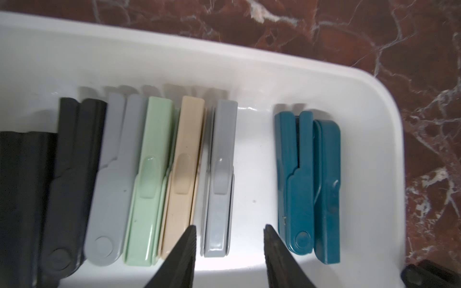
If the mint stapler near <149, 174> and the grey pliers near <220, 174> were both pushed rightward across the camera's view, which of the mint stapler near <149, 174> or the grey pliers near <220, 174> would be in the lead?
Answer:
the grey pliers
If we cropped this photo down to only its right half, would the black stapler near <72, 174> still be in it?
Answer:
no
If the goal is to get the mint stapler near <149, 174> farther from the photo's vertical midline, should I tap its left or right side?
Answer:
right
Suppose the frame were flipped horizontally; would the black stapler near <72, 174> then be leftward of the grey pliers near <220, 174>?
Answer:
no
